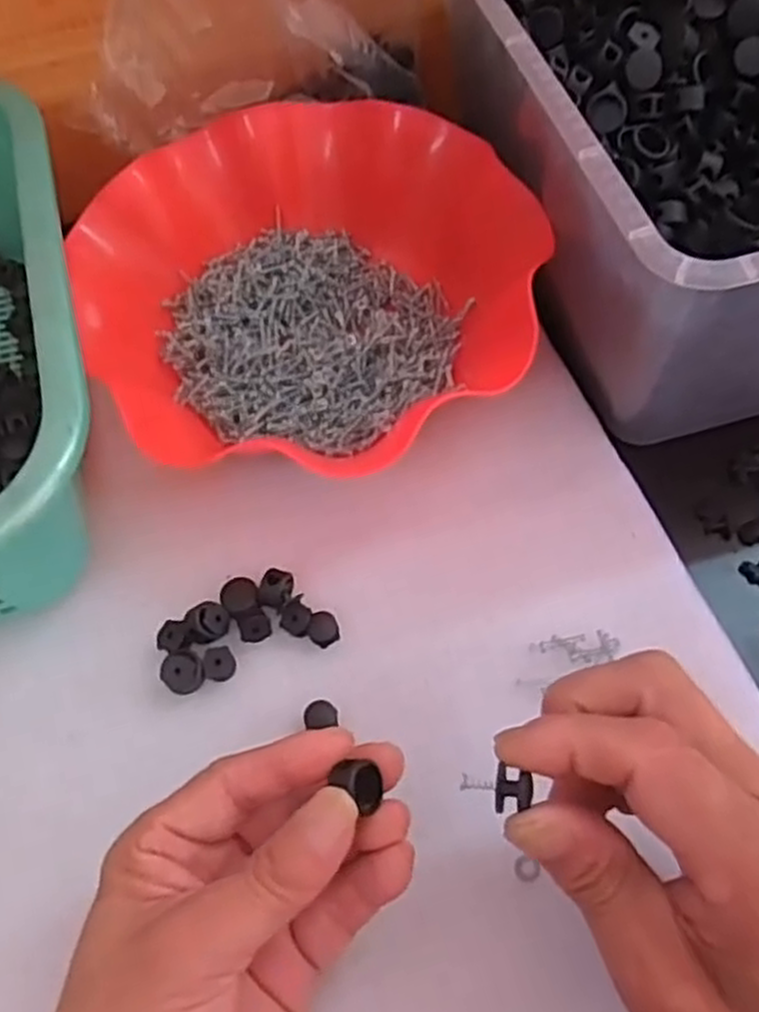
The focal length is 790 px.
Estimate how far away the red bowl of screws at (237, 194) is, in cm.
38.6
